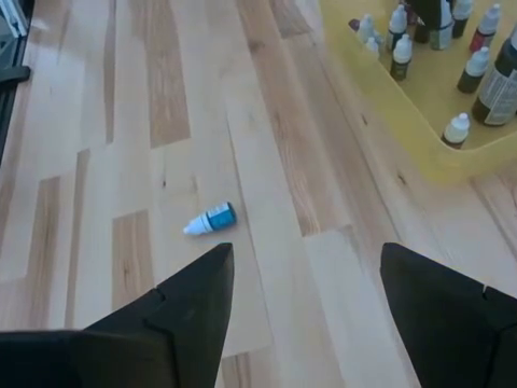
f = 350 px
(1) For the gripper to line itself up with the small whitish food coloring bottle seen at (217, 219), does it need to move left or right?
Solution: Left
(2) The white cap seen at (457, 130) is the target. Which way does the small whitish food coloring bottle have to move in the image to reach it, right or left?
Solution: Right
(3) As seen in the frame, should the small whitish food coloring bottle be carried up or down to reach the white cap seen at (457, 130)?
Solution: Up
